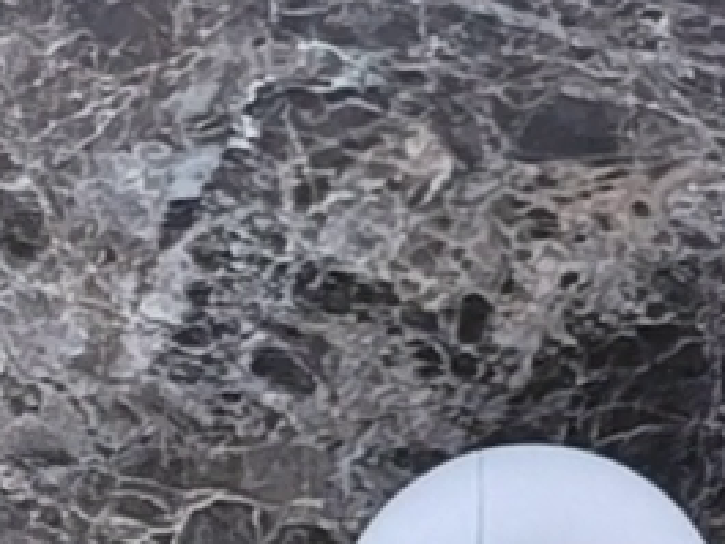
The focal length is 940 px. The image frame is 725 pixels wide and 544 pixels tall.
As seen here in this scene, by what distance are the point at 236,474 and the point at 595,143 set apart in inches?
2.29

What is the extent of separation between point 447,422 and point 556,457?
22 mm

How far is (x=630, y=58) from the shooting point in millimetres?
113

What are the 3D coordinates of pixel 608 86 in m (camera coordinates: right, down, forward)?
(0.030, -0.023, 0.112)

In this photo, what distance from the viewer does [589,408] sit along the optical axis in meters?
0.104

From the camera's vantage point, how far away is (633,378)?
0.105 metres

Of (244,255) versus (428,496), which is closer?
(428,496)

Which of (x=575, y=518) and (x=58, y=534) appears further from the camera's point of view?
(x=58, y=534)

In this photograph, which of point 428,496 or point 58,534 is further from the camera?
point 58,534

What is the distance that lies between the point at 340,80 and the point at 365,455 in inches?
1.80

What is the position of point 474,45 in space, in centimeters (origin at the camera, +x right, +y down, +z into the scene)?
(1.4, -2.9, 11.5)

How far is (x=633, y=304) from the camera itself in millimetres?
106

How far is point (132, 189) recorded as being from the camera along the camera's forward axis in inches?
4.52

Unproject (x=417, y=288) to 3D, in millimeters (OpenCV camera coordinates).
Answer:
(6, 2, 109)

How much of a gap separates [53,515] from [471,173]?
0.214 ft

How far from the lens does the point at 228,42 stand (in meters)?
0.118

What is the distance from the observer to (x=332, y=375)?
0.354ft

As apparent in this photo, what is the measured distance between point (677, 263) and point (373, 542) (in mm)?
50

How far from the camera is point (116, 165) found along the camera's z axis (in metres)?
0.116

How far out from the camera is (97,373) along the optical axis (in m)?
0.110

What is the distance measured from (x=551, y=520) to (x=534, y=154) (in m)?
0.047
